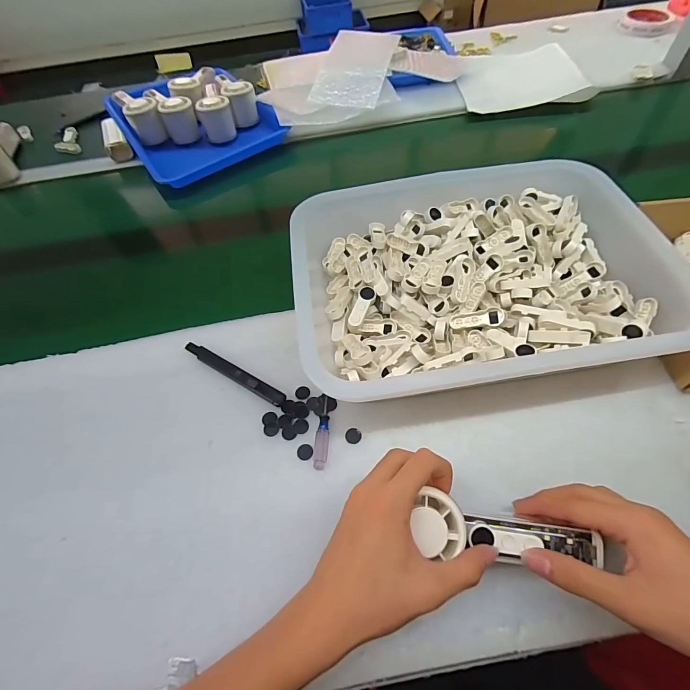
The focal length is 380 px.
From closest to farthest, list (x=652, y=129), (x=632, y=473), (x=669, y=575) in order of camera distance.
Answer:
1. (x=669, y=575)
2. (x=632, y=473)
3. (x=652, y=129)

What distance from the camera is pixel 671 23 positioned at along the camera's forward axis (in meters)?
0.769

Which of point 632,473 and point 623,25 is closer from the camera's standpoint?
point 632,473

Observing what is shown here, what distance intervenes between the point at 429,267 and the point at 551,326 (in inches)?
5.15

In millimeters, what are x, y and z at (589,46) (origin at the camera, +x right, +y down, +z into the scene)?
(494, -602, 760)

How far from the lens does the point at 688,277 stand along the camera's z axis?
0.331 m

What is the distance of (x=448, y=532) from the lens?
0.842 feet

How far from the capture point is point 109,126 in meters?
0.732

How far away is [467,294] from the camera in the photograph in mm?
387

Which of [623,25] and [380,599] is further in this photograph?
[623,25]

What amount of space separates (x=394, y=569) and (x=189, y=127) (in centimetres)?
75.7

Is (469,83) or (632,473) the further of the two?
(469,83)

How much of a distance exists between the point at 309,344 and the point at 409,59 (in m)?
0.682

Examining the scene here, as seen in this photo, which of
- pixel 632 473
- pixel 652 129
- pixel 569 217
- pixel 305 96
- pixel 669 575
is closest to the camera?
pixel 669 575

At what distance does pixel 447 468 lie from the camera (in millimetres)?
264

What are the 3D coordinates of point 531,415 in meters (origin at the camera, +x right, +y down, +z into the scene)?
(0.179, 0.067, 0.361)

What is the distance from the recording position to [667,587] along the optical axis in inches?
8.46

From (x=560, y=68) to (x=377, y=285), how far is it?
0.641m

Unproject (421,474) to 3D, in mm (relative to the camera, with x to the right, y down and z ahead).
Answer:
(50, 85, 247)

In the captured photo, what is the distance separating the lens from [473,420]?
14.33 inches

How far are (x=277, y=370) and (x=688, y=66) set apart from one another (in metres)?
0.912

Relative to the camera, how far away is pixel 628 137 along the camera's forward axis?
785 mm

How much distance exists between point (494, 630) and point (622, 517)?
0.122 meters
